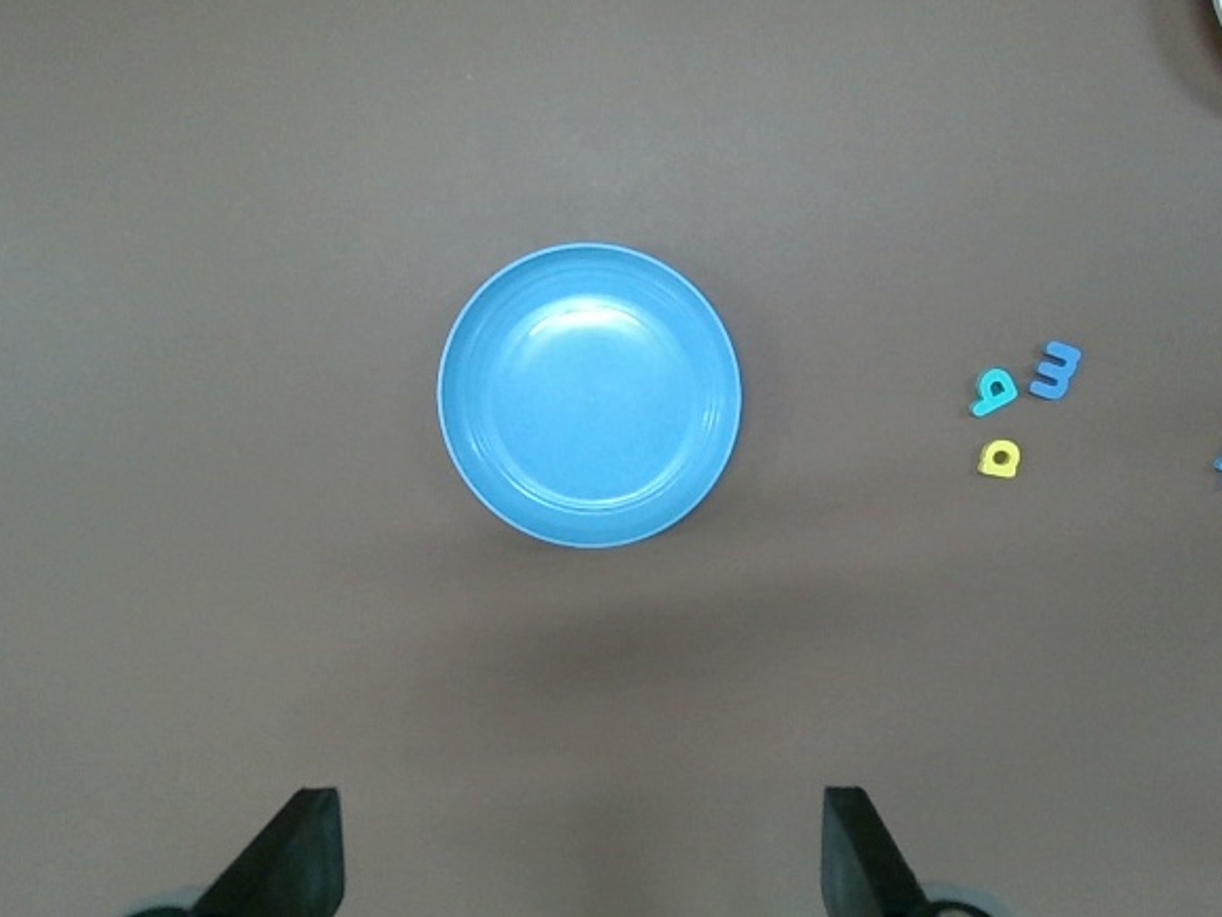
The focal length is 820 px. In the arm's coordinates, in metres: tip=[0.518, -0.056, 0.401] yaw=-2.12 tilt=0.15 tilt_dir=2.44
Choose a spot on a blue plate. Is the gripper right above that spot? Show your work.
Blue plate: pixel (590, 388)
Spot straight below the gripper: (633, 453)
Error right in the image: about -0.027 m
Error up in the image: about 0.043 m
Image right, in the arm's axes = (cos(yaw), sin(yaw)) = (cos(-2.12), sin(-2.12)) = (-0.522, -0.853)
Image up, in the arm's axes = (-sin(yaw), cos(yaw)) = (0.853, -0.522)
Move = error right * image right + error up * image up = -0.027 * (-0.522, -0.853) + 0.043 * (0.853, -0.522) = (0.051, 0.001) m
New position = tip + move = (0.518, -0.056) + (0.051, 0.001) = (0.569, -0.055) m
Distance to move = sqrt(0.051^2 + 0.001^2) = 0.051 m
Lined up (within 0.02 m)? 0.051 >= 0.02, so no
